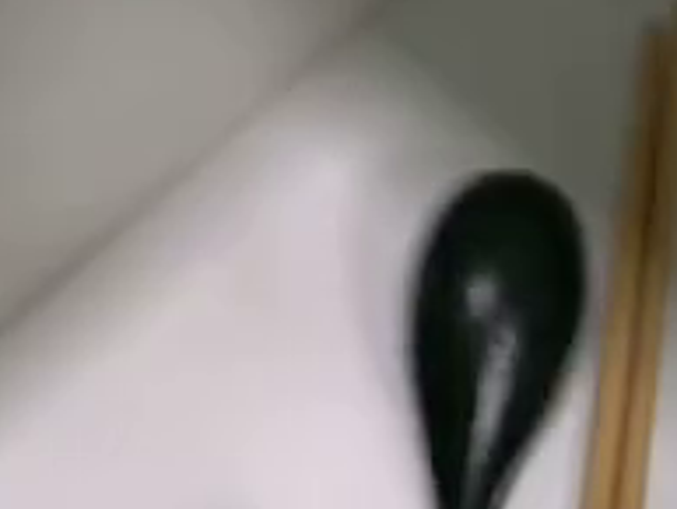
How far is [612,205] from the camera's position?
0.305 meters

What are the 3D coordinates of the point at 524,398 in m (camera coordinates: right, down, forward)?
(0.041, 0.033, 0.265)

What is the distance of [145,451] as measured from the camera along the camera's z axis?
0.883ft

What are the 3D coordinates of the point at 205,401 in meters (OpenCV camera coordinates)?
(-0.032, 0.036, 0.274)

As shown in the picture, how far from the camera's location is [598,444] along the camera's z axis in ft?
0.892

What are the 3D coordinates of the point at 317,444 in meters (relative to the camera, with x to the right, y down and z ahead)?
(-0.005, 0.045, 0.273)

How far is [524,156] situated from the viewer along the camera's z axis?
307 mm

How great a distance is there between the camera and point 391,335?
11.19 inches

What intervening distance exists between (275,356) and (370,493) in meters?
0.040

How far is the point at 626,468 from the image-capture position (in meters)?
0.270

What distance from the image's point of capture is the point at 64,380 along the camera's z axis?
0.902 feet

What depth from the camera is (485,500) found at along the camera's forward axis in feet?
0.850

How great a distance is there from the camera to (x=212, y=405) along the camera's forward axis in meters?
0.274
